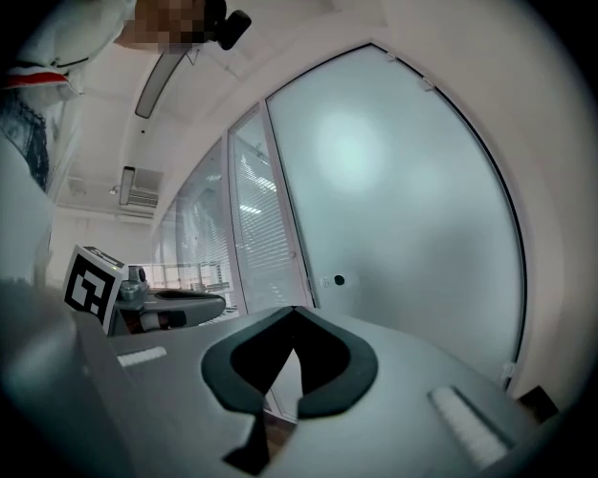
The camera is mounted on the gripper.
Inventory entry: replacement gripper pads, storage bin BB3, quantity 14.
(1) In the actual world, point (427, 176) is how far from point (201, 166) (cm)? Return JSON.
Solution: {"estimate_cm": 163.1}
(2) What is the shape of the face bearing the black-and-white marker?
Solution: The face bearing the marker is four-sided and roughly square.
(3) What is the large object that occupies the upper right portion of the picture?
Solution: A frosted glass door
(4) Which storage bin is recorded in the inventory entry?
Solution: BB3
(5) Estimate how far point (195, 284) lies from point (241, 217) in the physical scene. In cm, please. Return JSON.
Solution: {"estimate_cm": 81.6}
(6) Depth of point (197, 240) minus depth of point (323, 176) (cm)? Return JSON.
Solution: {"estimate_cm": 49.0}
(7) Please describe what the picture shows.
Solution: A fisheye view from a gripper shows its grey body and dark jaws in a bright indoor room, with a frosted glass door, glazed panels with blinds, a second device bearing a black-and-white marker, and part of a person at the upper left.
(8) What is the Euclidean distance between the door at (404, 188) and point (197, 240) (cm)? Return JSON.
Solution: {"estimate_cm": 136.6}
